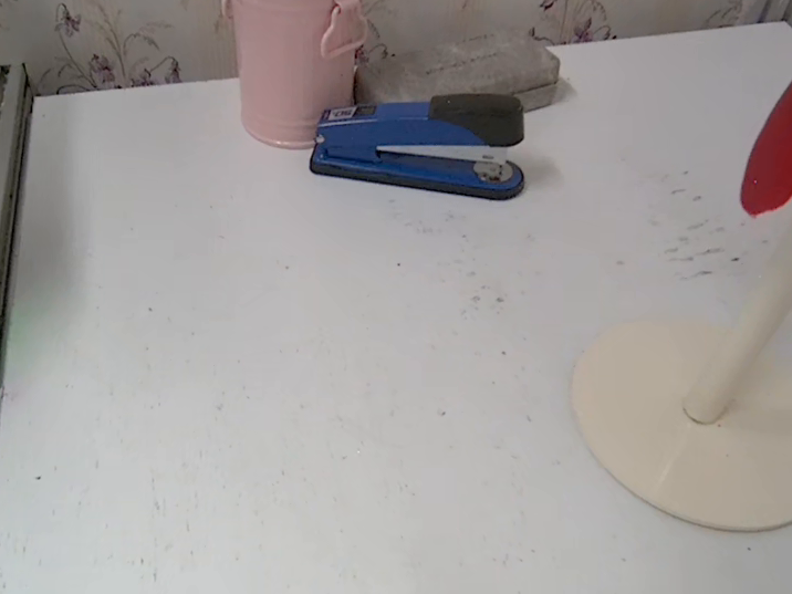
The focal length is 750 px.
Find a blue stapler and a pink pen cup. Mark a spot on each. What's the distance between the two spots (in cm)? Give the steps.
Blue stapler: pixel (429, 146), depth ≈ 54.2 cm
Pink pen cup: pixel (297, 21), depth ≈ 50.7 cm
Gap in the image plane ≈ 11.8 cm
Depth gap = 54.2 - 50.7 = 3.5 cm
Distance = √(gap in the image plane² + depth gap²) = √(11.8² + 3.5²) = 12.3 cm
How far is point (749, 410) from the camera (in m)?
0.418
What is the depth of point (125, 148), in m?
0.578
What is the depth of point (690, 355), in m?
0.446
